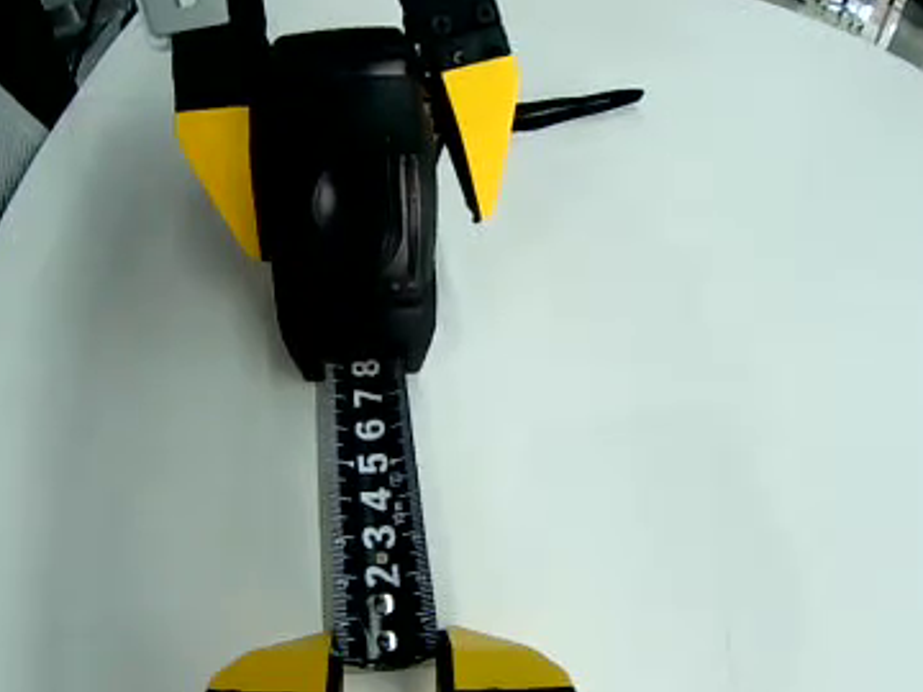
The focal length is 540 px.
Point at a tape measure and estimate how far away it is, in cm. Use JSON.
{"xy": [380, 595], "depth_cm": 11.9}
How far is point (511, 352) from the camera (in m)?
0.17
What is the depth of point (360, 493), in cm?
13.2
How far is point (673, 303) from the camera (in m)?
0.17
